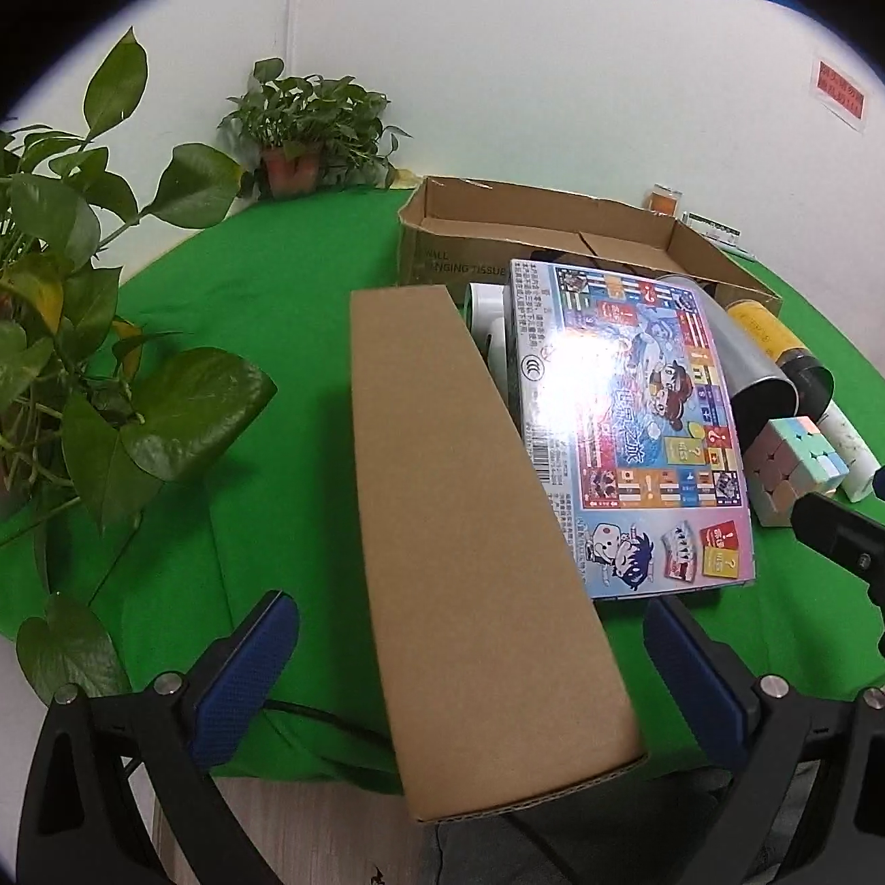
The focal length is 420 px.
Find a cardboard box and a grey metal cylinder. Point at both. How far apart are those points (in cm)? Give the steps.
Cardboard box: pixel (509, 708), depth ~ 8.1 cm
Grey metal cylinder: pixel (759, 391), depth ~ 19.1 cm
Offset across the image ~ 18.1 cm
Depth offset = 19.1 - 8.1 = 11.0 cm
Straight-line distance = sqrt(offset across the image**2 + depth offset**2) = sqrt(18.1**2 + 11.0**2) = 21.2 cm
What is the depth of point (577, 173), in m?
0.791
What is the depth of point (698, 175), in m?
0.739
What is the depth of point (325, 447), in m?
0.228
